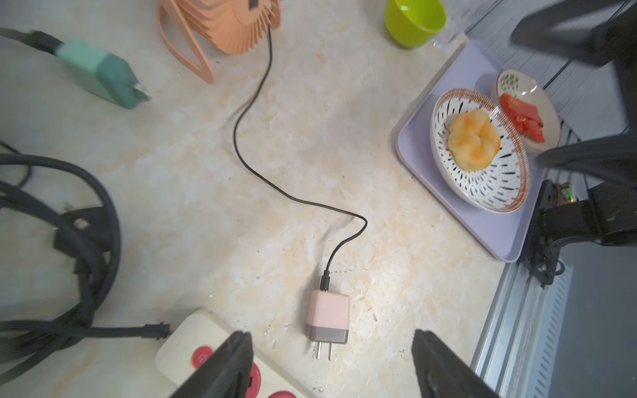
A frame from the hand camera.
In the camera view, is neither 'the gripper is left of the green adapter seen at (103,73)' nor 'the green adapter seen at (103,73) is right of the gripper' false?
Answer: no
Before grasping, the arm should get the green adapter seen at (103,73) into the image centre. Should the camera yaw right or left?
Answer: left
